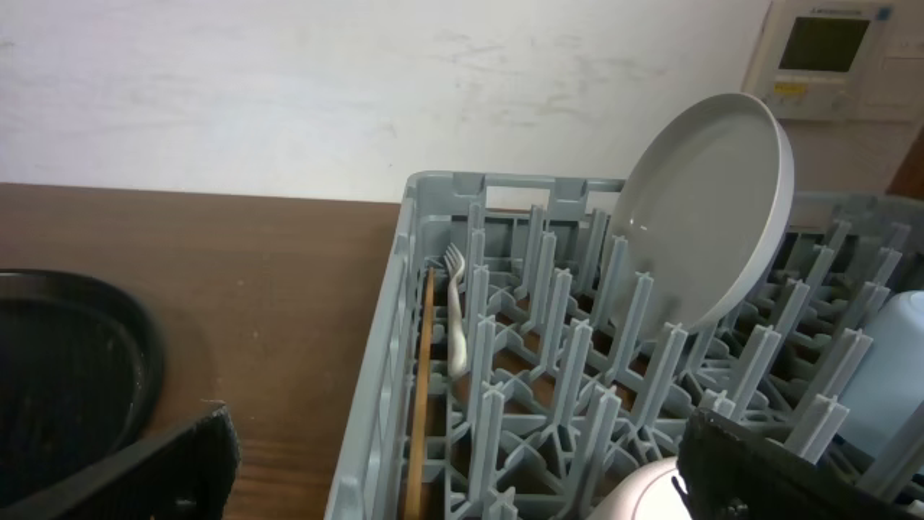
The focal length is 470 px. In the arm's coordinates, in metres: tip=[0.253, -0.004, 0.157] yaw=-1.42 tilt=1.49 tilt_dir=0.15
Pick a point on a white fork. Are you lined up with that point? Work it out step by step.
White fork: pixel (455, 312)
Spot straight below the gripper: below the image
Offset right in the image ≈ 0.002 m
Offset up in the image ≈ 0.236 m
Image right, in the arm's axes = (cos(yaw), sin(yaw)) = (cos(-1.42), sin(-1.42)) = (0.150, -0.989)
Image up, in the arm's axes = (-sin(yaw), cos(yaw)) = (0.989, 0.150)
Move = offset right × image right + offset up × image up = 0.002 × (0.150, -0.989) + 0.236 × (0.989, 0.150) = (0.234, 0.033) m
New position = tip + move = (0.253, -0.004) + (0.234, 0.033) = (0.487, 0.029) m
Distance to move = √(0.234² + 0.033²) = 0.236 m
Lined up (within 0.02 m)? 0.236 ≥ 0.02, so no
